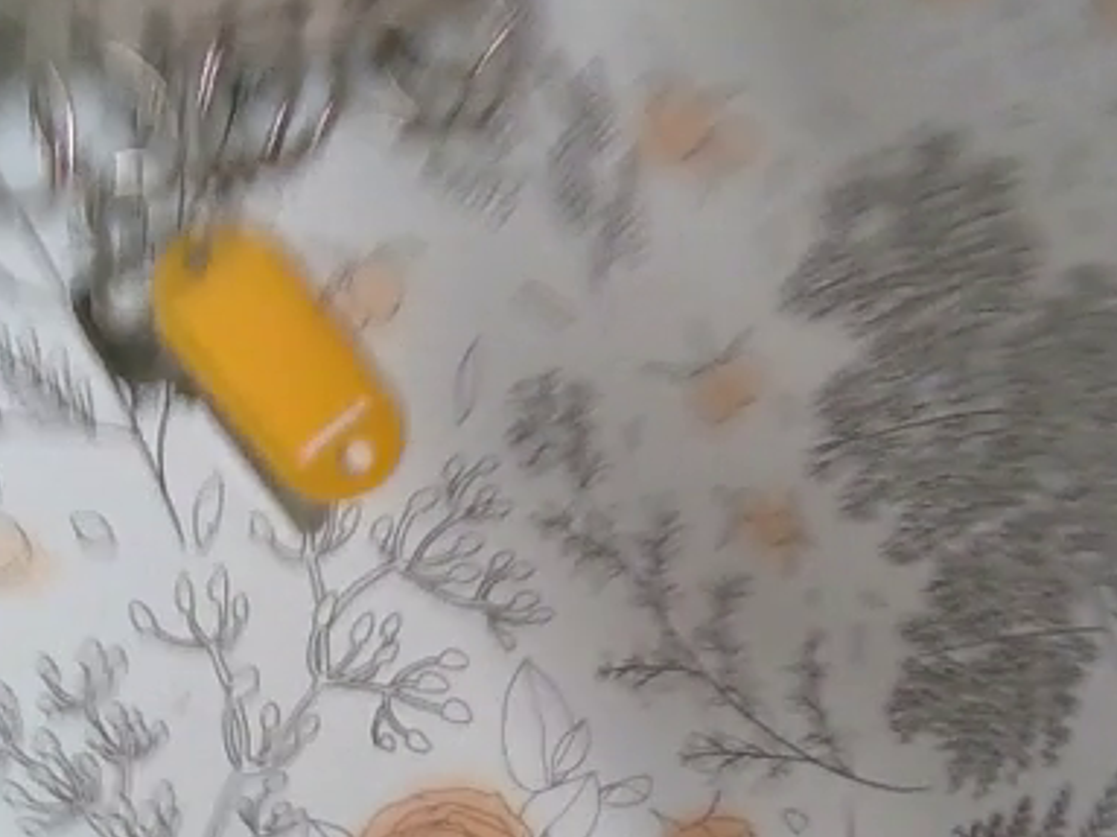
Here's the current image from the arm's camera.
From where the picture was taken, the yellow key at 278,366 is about 17.9 cm away.
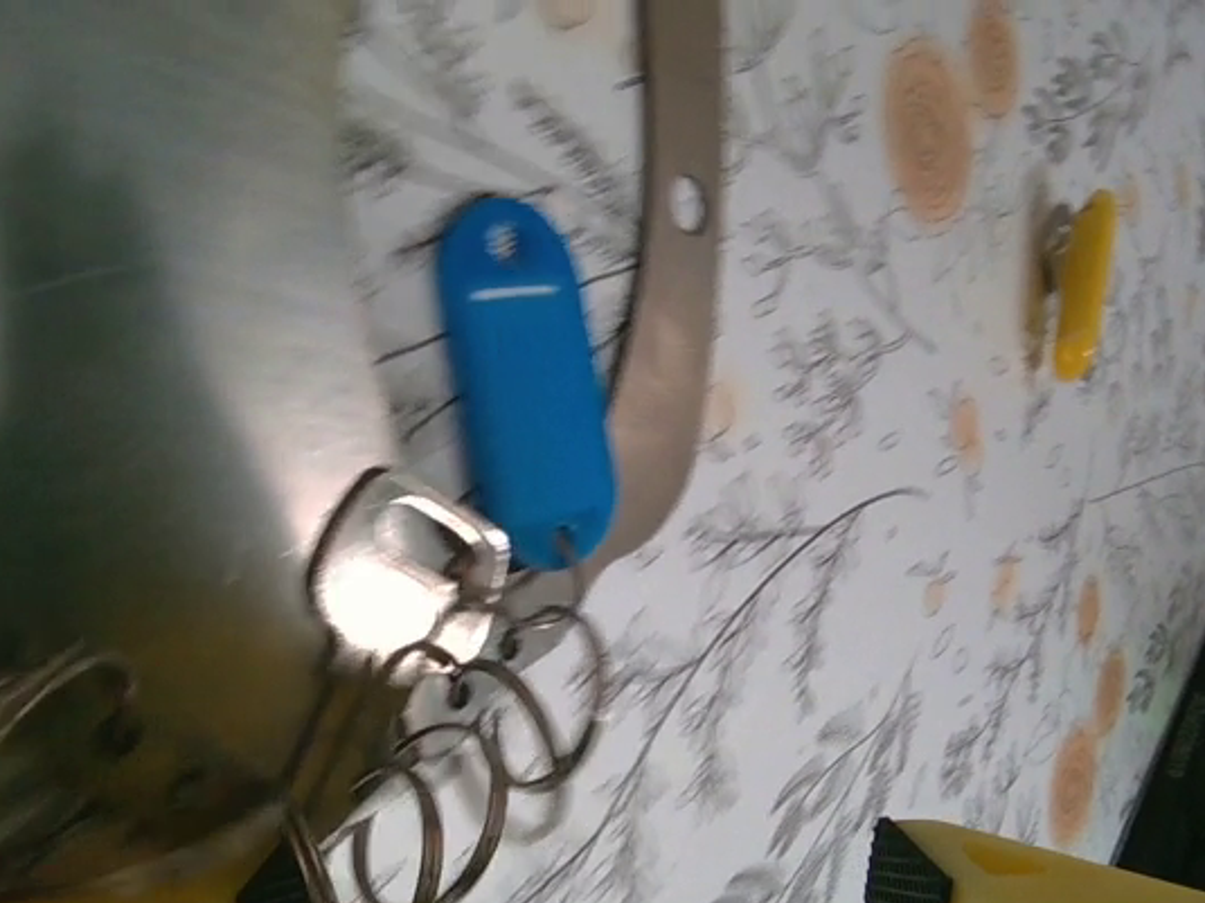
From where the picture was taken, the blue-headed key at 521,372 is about 11.4 cm away.
